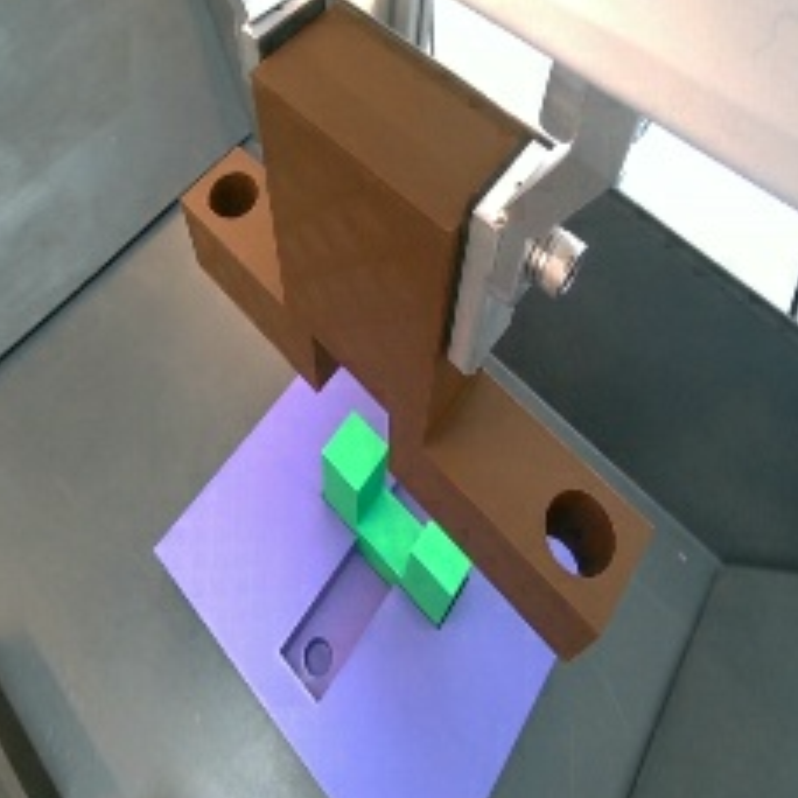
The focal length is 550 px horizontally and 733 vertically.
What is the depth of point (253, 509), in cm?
37.9
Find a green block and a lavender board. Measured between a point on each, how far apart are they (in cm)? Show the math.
Green block: pixel (355, 460), depth ~ 33.6 cm
Lavender board: pixel (407, 712), depth ~ 32.8 cm
Offset in the image plane ~ 11.8 cm
Depth offset = 33.6 - 32.8 = 0.8 cm
Distance = sqrt(offset in the image plane**2 + depth offset**2) = sqrt(11.8**2 + 0.8**2) = 11.8 cm
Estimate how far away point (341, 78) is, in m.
0.12
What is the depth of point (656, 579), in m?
0.42
